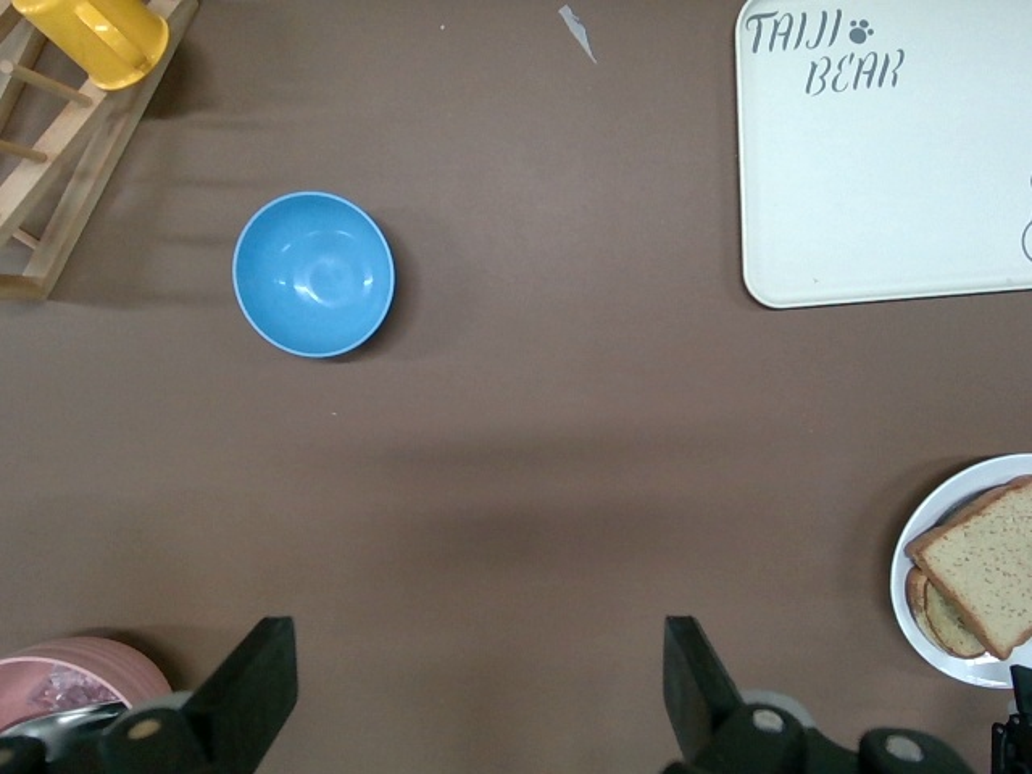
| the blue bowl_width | 0.132 meters. |
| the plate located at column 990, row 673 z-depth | 0.570 meters. |
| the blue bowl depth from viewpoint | 0.552 meters. |
